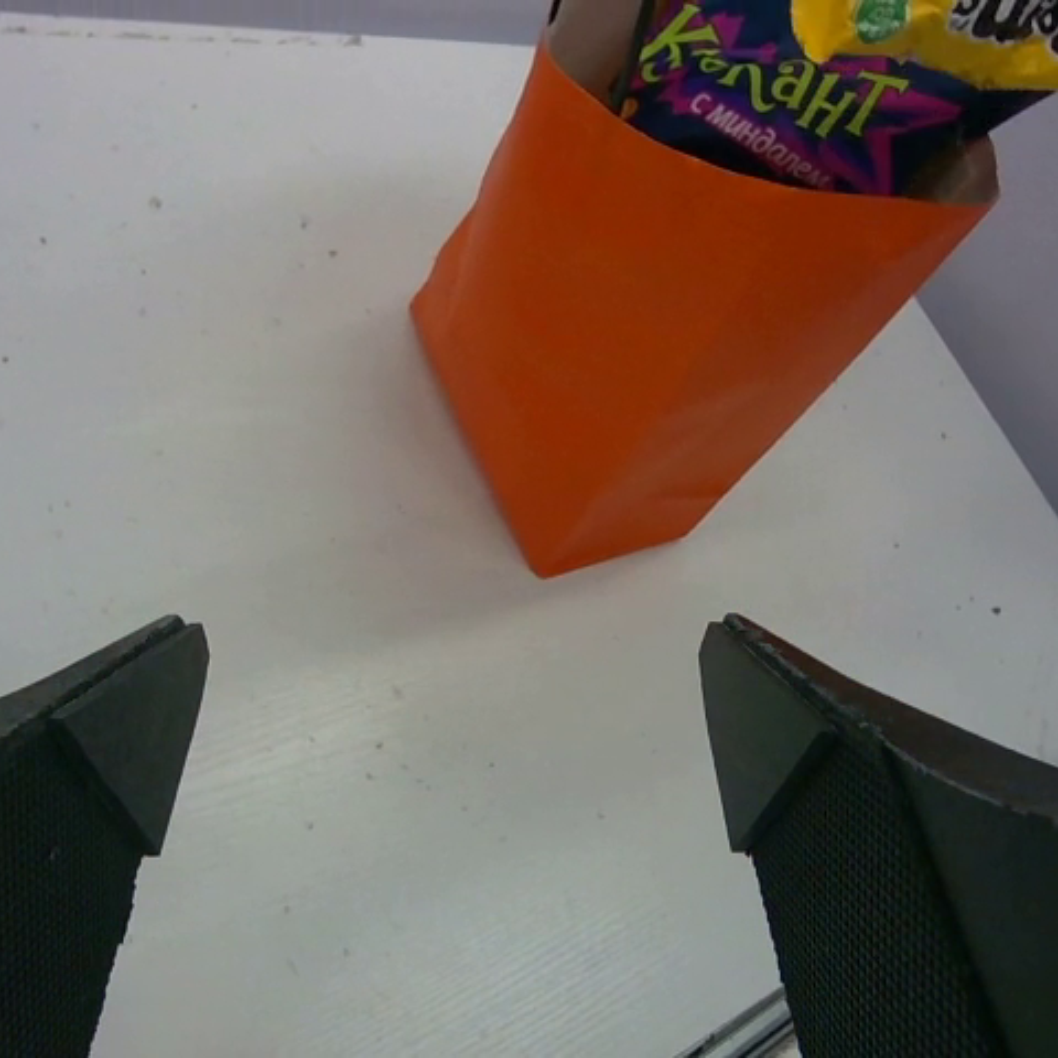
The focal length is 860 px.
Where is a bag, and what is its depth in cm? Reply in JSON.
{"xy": [635, 309], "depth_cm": 34.2}
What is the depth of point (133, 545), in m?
0.422
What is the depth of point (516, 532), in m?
0.491
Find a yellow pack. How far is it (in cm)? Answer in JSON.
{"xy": [988, 42], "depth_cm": 25.1}
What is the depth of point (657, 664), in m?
0.503
